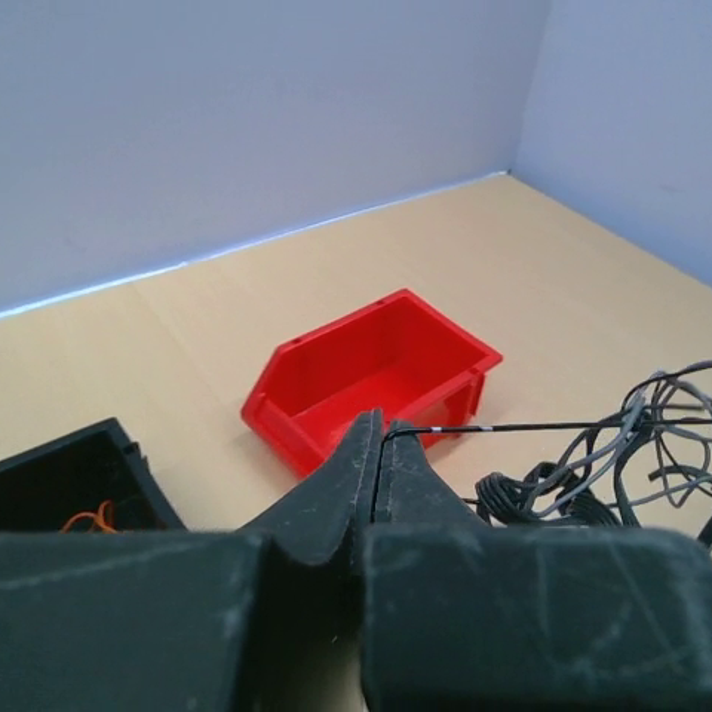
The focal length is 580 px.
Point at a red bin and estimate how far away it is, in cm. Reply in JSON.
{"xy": [396, 356], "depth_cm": 55.5}
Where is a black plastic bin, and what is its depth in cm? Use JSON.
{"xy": [27, 493], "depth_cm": 36.5}
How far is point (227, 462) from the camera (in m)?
0.465
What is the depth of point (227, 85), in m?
0.579
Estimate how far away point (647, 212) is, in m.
0.800
